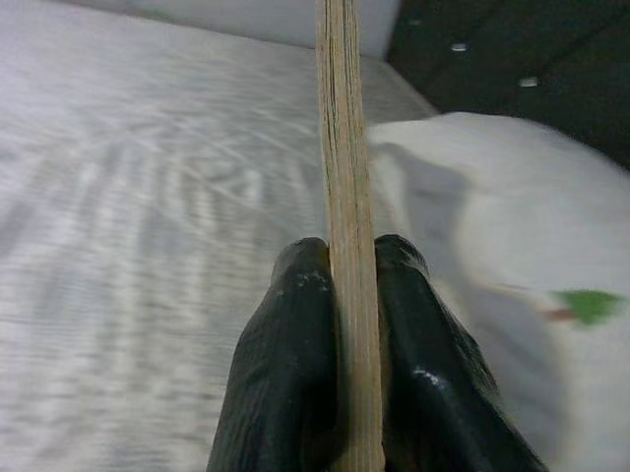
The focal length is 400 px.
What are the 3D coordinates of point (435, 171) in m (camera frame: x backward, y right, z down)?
(-0.534, 0.158, -0.085)

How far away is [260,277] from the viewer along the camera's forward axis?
1.505 feet

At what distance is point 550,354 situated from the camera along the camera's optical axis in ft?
1.112

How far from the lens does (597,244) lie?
15.06 inches

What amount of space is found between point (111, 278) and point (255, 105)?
538 mm

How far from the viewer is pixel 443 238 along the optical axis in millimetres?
483

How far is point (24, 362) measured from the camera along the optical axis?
32.7 centimetres

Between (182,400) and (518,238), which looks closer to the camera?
(182,400)

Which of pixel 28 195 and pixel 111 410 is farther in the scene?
pixel 28 195

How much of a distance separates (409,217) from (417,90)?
691mm

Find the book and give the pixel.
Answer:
(343,147)

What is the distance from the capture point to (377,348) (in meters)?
0.066

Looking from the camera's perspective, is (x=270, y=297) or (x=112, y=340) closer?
(x=270, y=297)

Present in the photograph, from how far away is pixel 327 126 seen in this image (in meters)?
0.089

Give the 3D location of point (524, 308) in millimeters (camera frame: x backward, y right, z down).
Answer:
(-372, 193, 68)

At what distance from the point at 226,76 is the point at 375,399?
0.977 metres

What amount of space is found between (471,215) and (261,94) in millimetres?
603

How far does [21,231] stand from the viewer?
43.6 centimetres
